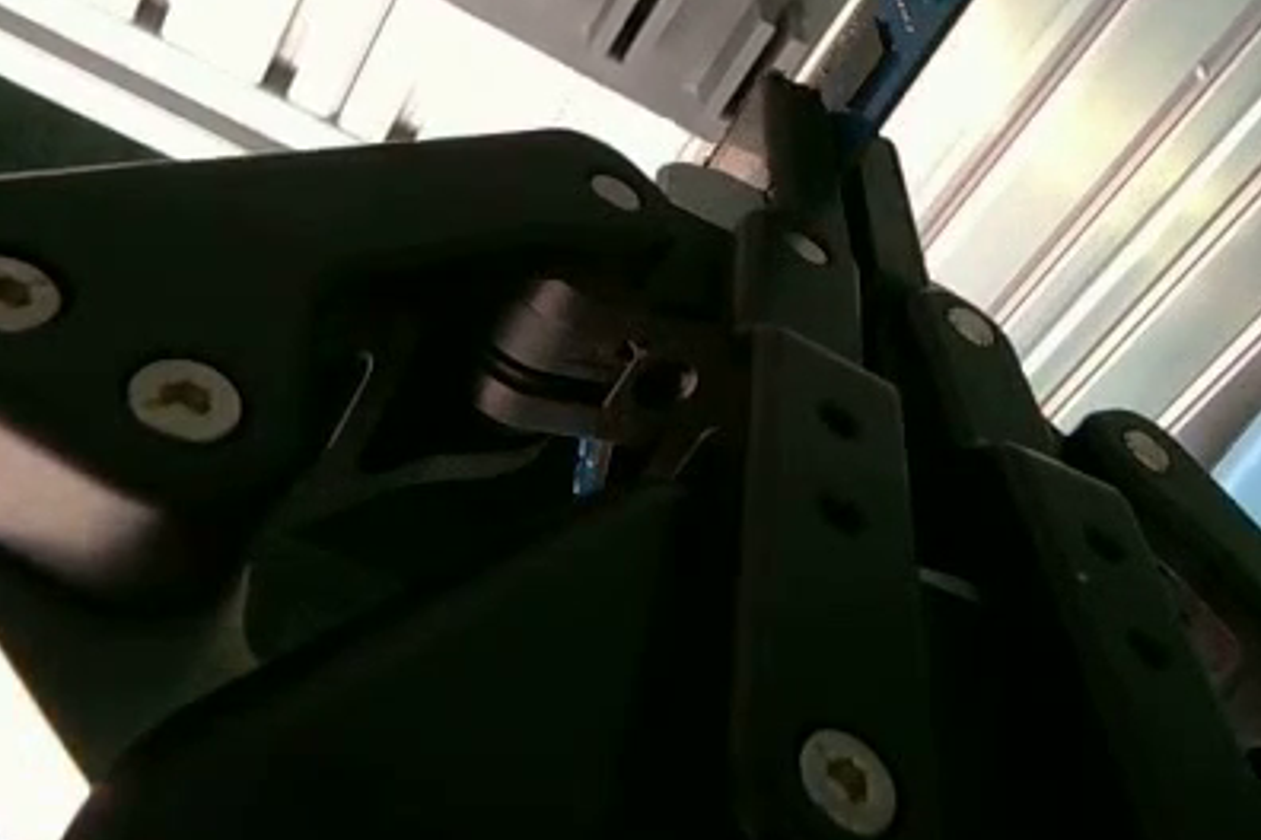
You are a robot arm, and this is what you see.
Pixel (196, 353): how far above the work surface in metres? around 0.288 meters
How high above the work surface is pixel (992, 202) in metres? around 0.000 meters
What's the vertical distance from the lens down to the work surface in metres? around 0.352 meters
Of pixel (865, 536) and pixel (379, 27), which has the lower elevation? pixel (379, 27)
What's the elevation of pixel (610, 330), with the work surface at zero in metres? around 0.260 meters
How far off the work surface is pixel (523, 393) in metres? around 0.263 meters
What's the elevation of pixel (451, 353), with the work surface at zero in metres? around 0.263 meters
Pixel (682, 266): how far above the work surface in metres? around 0.247 meters
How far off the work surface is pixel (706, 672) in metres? around 0.299 meters
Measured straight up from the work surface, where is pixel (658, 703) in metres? around 0.303 meters
